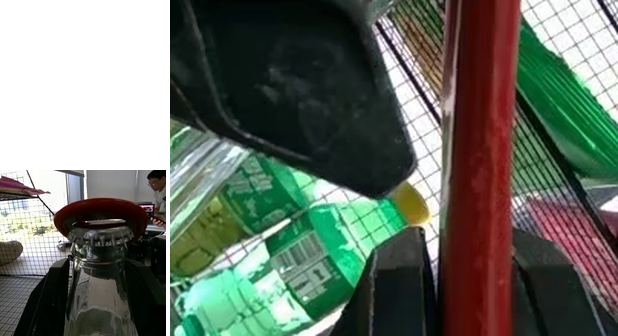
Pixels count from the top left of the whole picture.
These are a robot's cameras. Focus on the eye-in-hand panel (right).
Prompt: The red bottle opener near (x=484, y=130) is it farther from camera than pixel (x=329, y=292)?
(A) No
(B) Yes
Response: (A) No

Prompt: Pixel (x=253, y=324) is it farther from camera than pixel (x=553, y=259)?
(A) Yes
(B) No
Response: (A) Yes

Prompt: Pixel (x=479, y=170) is it farther from camera than pixel (x=308, y=236)?
(A) No
(B) Yes
Response: (A) No

